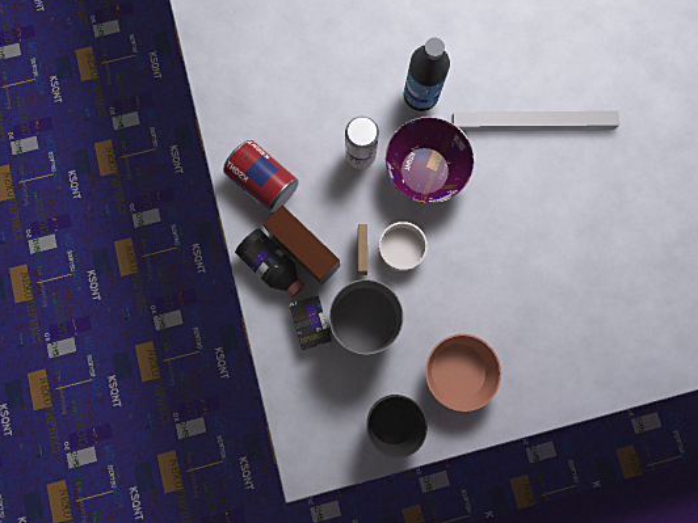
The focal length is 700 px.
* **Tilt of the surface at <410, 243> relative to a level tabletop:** 0°
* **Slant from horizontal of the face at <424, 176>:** 0°
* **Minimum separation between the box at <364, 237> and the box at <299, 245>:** 2.9cm
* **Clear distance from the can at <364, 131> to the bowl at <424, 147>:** 1.6cm
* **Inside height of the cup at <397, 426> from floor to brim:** 9.2cm
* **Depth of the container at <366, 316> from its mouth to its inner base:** 10.9cm
